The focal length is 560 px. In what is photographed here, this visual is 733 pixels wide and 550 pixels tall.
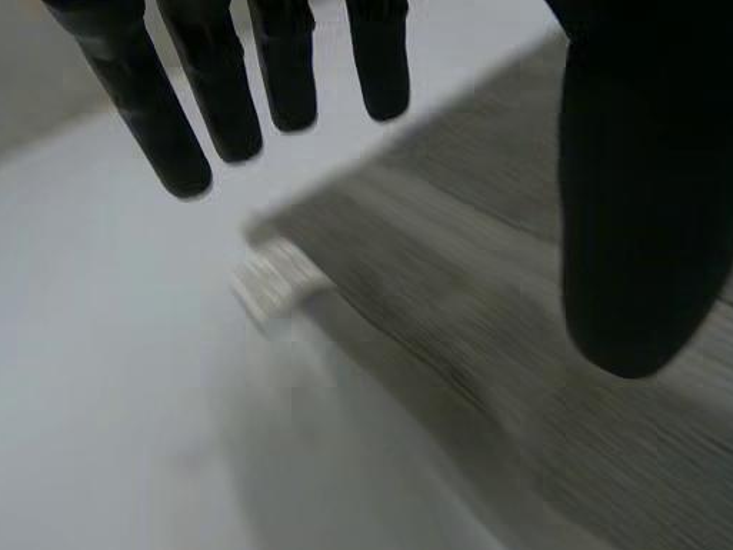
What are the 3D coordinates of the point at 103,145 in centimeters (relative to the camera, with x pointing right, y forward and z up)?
(-27.9, 60.2, 13.8)

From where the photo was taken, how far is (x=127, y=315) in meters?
0.39

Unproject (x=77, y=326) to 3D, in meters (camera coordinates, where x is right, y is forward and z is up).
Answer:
(-0.201, 0.396, -0.036)

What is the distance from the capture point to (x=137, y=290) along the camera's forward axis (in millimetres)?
407

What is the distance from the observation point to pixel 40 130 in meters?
0.67

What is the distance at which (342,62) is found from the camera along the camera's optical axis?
0.56 meters

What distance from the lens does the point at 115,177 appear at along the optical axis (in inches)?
21.08

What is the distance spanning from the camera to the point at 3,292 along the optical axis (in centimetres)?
44.7

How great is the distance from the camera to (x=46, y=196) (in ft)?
1.82

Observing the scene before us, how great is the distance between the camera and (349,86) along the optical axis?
0.52 metres

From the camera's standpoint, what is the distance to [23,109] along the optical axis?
2.150ft

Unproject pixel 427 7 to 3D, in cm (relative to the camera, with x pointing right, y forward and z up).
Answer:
(6.5, 59.2, 28.4)
